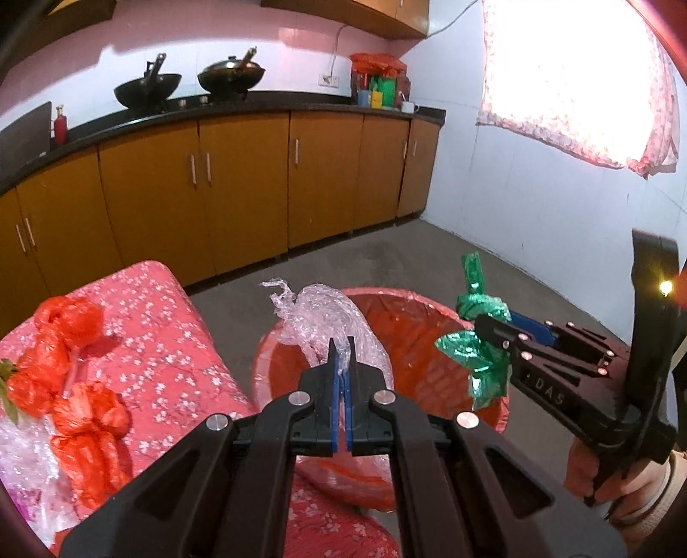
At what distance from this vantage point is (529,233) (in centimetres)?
134.8

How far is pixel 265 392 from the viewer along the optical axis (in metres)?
0.217

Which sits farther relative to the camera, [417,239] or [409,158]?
[417,239]

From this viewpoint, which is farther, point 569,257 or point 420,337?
point 569,257

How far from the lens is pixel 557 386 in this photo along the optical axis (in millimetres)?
86

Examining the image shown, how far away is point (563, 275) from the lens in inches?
48.87

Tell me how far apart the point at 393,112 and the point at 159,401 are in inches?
60.13

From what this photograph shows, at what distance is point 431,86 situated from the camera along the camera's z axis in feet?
4.748

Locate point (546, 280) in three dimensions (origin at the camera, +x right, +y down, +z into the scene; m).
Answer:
(1.309, 0.003, 1.341)

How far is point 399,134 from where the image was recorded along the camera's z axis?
134.2cm

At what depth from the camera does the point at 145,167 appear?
65.0cm

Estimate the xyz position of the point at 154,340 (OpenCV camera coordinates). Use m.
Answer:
(-0.222, 0.071, 0.248)

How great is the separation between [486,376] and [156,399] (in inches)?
11.38

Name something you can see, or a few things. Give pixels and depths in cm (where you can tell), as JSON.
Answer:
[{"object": "clear bubble-wrap bag", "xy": [330, 326]}, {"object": "pink flowered cloth", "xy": [163, 343], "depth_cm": 24.7}, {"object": "red bin", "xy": [411, 326], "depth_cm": 37.6}, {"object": "green bag", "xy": [477, 338], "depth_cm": 17.9}]

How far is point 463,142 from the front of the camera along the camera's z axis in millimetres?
1466

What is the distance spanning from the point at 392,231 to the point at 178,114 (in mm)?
1407

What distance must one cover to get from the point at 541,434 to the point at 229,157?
1513 mm
